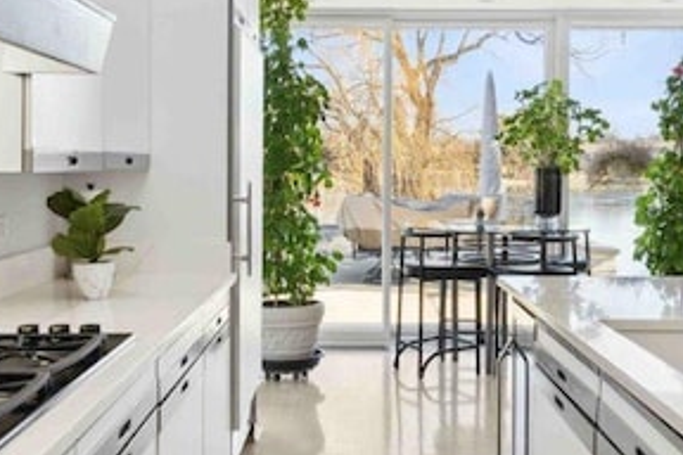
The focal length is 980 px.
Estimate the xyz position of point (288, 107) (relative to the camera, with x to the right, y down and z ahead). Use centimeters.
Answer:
(-29, -66, 536)

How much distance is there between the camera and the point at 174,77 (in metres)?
3.56

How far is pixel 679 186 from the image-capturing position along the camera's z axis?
4.95 meters

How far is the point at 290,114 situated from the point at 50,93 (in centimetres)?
284

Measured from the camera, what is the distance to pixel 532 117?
6.27 metres

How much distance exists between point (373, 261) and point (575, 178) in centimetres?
156

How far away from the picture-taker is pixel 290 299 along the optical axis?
5.77m

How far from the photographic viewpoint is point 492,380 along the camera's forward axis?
229 inches

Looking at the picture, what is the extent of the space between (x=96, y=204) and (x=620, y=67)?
4.82m

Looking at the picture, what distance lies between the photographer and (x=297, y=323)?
5763mm

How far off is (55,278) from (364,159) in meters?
3.76

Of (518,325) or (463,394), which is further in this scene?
(463,394)

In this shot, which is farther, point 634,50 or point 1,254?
point 634,50

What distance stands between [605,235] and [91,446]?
582 cm

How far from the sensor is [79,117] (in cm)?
284

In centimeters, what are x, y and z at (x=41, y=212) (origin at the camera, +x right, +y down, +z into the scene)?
(-102, -6, 340)

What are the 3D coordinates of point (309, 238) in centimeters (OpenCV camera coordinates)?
(-18, 6, 559)

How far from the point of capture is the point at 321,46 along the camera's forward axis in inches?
272

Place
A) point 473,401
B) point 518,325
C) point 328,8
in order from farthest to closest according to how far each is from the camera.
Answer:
1. point 328,8
2. point 473,401
3. point 518,325

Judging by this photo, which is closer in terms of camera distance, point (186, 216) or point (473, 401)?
point (186, 216)

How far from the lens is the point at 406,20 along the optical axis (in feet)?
22.6

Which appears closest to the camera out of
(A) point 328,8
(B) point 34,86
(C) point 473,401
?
(B) point 34,86

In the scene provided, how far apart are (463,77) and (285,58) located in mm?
1937
